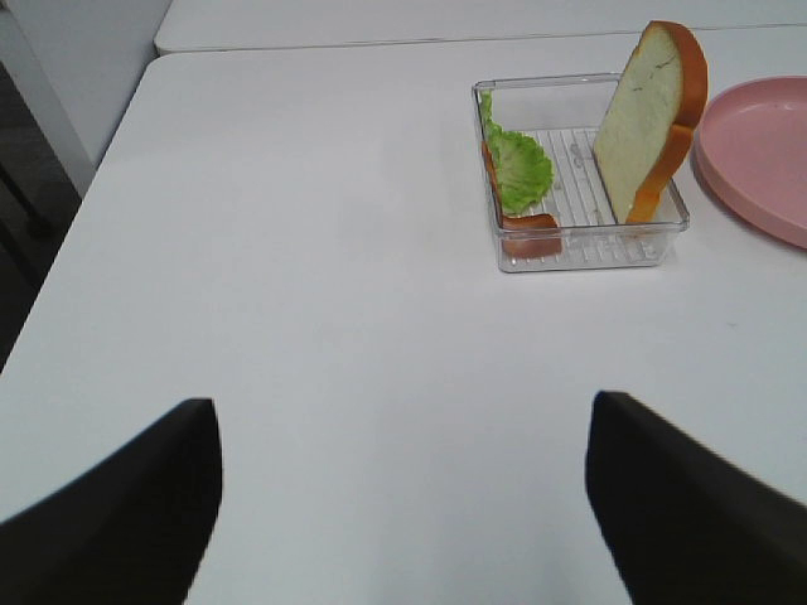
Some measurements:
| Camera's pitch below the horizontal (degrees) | 52 degrees |
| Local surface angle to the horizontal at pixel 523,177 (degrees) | 12 degrees |
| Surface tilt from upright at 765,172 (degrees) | 89 degrees |
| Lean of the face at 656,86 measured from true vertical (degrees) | 8 degrees |
